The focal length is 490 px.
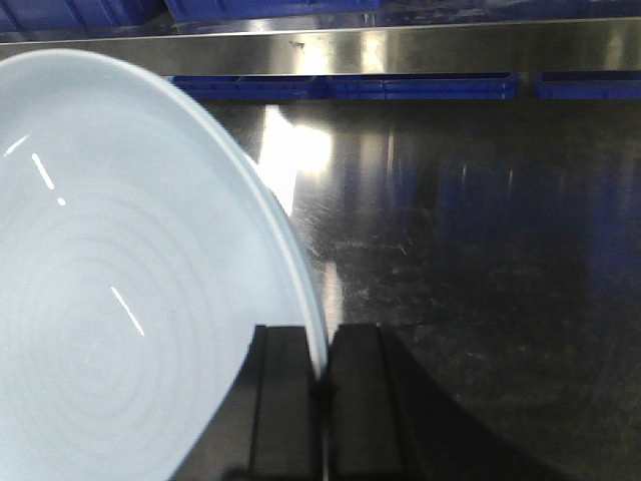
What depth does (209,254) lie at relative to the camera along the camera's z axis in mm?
134

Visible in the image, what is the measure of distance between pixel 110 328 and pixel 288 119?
54.1cm

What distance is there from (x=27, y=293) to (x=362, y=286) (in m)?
0.32

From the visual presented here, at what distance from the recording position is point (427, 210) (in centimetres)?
49.3

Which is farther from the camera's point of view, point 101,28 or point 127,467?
point 101,28

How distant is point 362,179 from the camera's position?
544 millimetres

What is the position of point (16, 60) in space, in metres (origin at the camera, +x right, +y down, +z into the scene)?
(-0.083, -0.044, 0.134)

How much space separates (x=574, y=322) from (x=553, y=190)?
0.14 metres

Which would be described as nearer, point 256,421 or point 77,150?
point 256,421

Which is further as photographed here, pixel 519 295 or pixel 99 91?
pixel 519 295

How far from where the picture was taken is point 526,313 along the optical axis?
399 mm

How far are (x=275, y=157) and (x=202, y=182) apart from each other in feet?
1.59

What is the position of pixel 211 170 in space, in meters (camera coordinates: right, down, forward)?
(-0.028, -0.013, 0.127)

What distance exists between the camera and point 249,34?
2.054ft

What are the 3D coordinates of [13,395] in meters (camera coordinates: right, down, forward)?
(-0.098, 0.055, 0.157)

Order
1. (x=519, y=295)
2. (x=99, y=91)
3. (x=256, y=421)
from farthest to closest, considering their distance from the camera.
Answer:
(x=519, y=295) → (x=99, y=91) → (x=256, y=421)

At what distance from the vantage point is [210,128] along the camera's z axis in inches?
4.72

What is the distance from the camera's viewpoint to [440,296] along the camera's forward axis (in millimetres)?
424

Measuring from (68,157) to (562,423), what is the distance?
34.5 cm

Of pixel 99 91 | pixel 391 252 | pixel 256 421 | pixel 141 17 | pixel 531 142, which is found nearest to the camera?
pixel 256 421

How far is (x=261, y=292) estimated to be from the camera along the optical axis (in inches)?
5.01

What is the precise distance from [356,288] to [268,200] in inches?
13.53

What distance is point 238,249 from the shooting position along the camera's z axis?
0.13m
